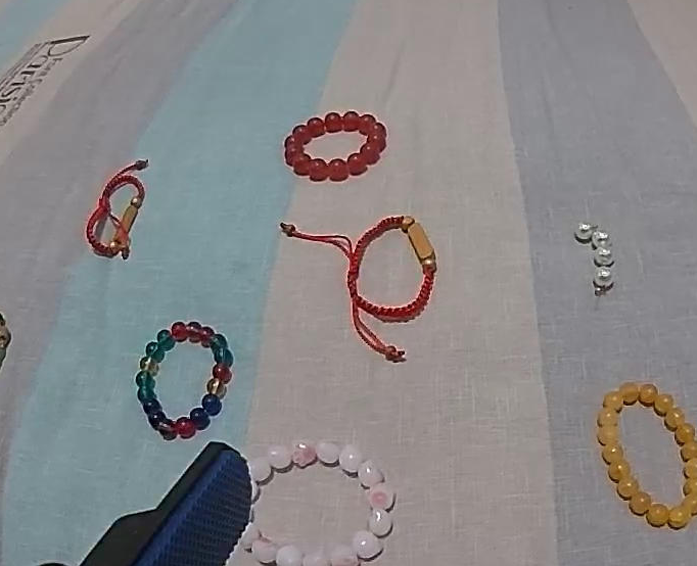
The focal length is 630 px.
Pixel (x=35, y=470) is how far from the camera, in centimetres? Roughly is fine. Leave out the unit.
31
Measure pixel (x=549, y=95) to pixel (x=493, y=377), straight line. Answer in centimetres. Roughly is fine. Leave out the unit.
27
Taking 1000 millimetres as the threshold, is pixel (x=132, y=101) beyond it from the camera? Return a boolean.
false
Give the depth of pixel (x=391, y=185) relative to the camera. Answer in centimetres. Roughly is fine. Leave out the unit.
41
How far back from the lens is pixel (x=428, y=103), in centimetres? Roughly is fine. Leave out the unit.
47
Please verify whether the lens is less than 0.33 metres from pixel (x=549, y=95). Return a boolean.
false
